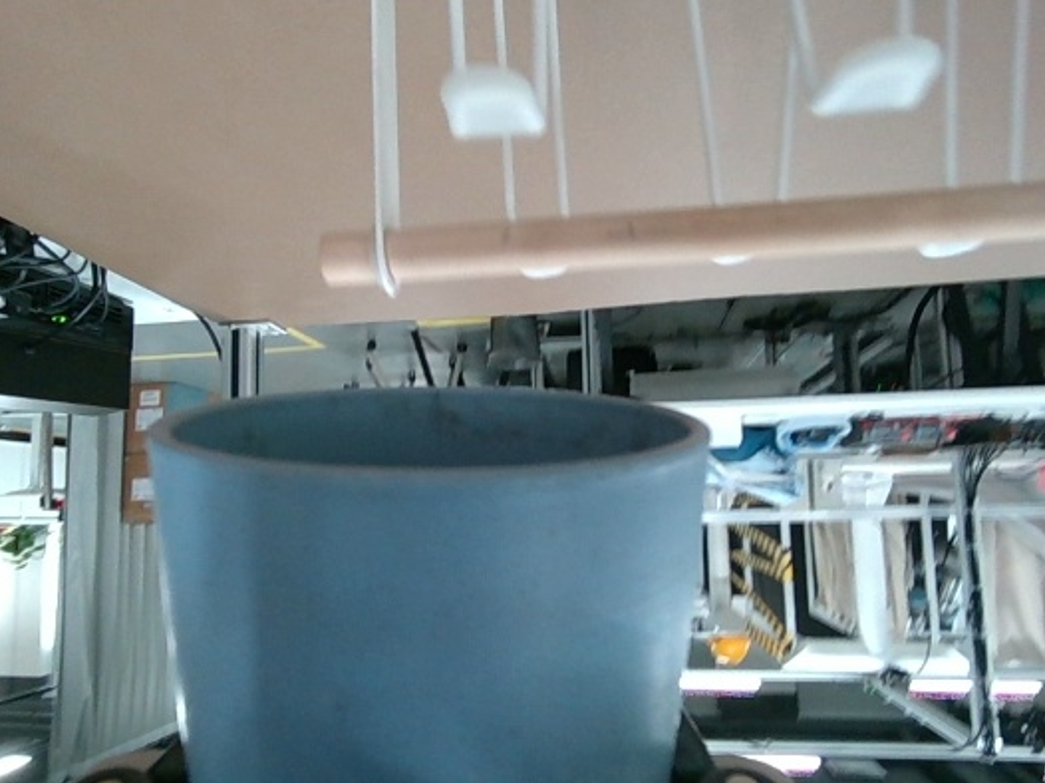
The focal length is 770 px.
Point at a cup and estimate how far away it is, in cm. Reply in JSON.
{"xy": [432, 634], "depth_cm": 7.5}
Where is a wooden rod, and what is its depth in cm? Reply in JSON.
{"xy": [734, 229], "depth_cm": 19.3}
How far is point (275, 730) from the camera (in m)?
0.080
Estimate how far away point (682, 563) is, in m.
0.089
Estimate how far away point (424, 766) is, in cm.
7.8
